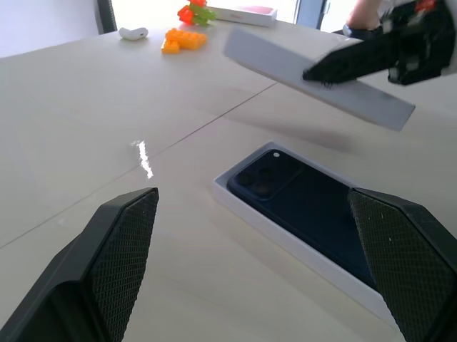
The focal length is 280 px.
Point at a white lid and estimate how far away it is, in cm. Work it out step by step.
Location: (314, 85)
Endpoints: (227, 40), (406, 121)
Size in the image = √((406 − 227)² + (121 − 40)²) = 196 px
Real size ≈ 18.7 cm
Distance = focal length × real size / size in the image = 280 × 18.7 / 196 = 26.7 cm
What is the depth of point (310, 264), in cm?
20.8
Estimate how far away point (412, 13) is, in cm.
21.1
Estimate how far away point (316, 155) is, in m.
0.309
